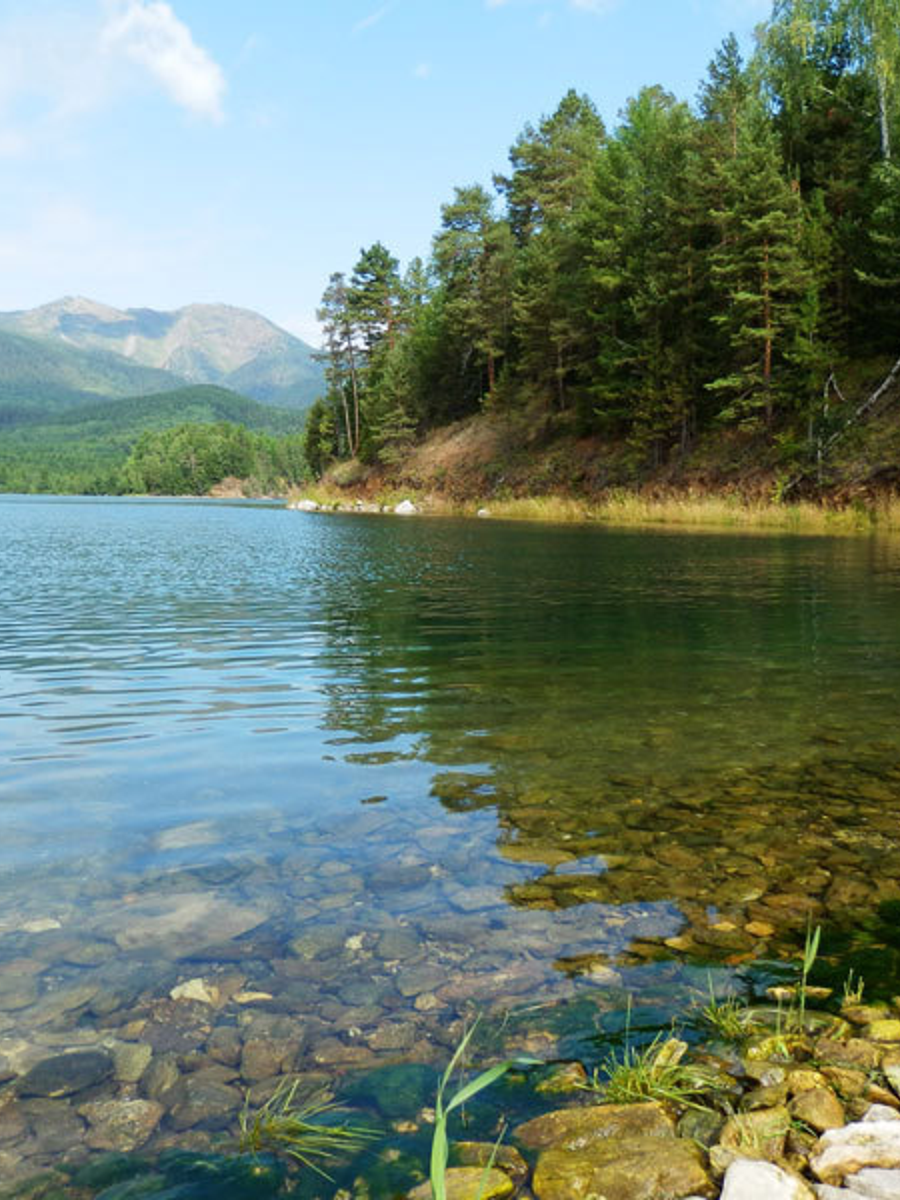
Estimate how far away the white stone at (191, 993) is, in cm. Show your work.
Endpoints: (169, 991), (219, 998)
Real span ≈ 20.1 cm
Span in the image = √((219 - 169)² + (998 - 991)²) = 50 px
Focal length ≈ 910 px
Depth = focal length · real span / span in the image = 910 · 20.1 / 50 = 365.8 cm
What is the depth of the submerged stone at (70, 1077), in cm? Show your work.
Endpoints: (15, 1086), (114, 1065)
Real span ≈ 34.4 cm
Span in the image = √((114 - 15)² + (1086 - 1065)²) = 101 px
Depth = focal length · real span / span in the image = 910 · 34.4 / 101 = 309.9 cm
